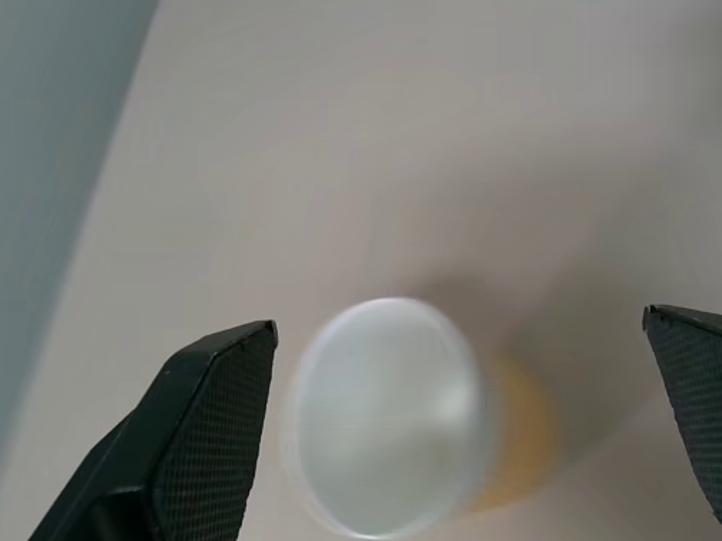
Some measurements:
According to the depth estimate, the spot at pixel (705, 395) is 0.082 m from the camera.
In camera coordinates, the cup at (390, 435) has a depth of 0.190 m.
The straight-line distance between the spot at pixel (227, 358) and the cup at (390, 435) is 0.121 m.
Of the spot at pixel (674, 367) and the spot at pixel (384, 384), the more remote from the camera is the spot at pixel (384, 384).
